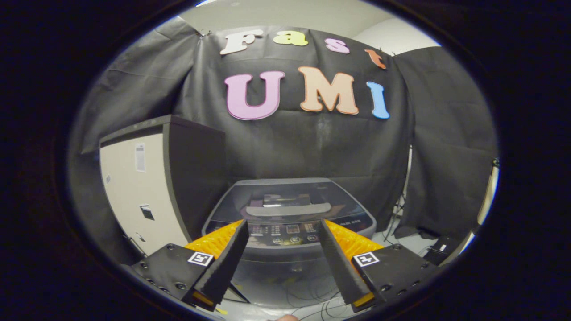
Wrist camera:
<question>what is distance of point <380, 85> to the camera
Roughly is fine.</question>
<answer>63 centimeters or so.</answer>
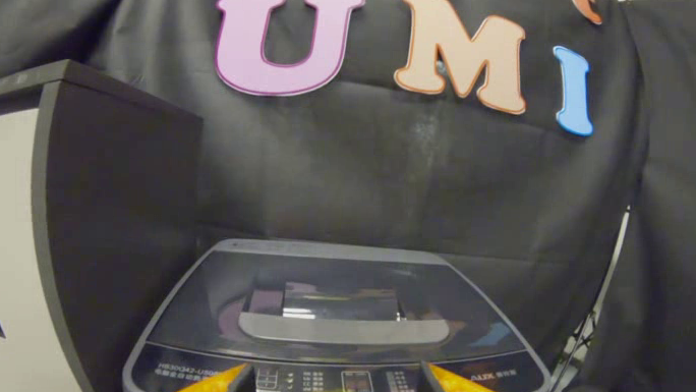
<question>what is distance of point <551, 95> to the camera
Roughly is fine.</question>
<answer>65 centimeters or so.</answer>
